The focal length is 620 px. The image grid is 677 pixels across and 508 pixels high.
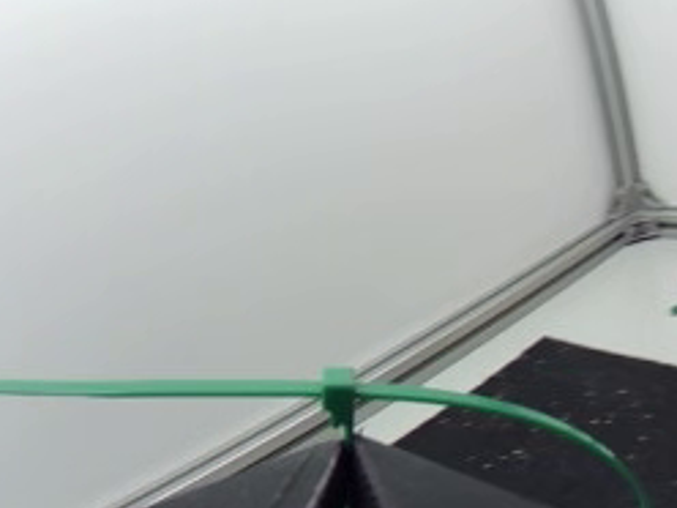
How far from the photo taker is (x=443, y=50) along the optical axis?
722 mm

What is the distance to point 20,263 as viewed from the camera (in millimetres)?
491

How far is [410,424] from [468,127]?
37.5 centimetres

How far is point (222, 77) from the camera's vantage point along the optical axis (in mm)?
579

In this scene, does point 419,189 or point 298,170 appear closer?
point 298,170

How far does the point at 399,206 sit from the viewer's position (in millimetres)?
700

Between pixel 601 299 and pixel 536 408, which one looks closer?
pixel 536 408

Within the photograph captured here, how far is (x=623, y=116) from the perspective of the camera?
860 millimetres

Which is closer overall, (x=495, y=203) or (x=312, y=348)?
(x=312, y=348)

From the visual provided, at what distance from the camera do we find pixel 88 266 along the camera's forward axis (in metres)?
0.524

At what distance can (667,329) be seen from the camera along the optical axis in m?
0.602

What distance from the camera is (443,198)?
0.734m

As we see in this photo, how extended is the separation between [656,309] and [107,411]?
0.603 m

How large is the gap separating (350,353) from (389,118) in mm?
266

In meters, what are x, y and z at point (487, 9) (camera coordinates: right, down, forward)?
(0.194, -0.324, 0.756)

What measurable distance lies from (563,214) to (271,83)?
479mm

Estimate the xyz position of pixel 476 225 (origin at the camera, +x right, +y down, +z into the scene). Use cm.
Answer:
(17.3, -3.7, 76.6)

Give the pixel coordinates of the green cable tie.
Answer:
(339, 397)
